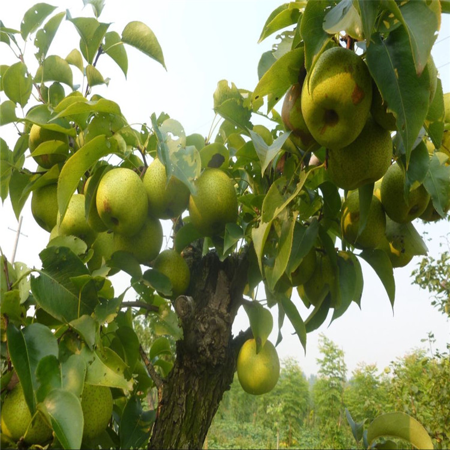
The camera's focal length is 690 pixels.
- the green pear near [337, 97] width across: 6.6 cm
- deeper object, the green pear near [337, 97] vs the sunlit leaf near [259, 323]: the sunlit leaf
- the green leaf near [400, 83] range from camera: 63.4 cm
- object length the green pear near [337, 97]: 9.7 cm
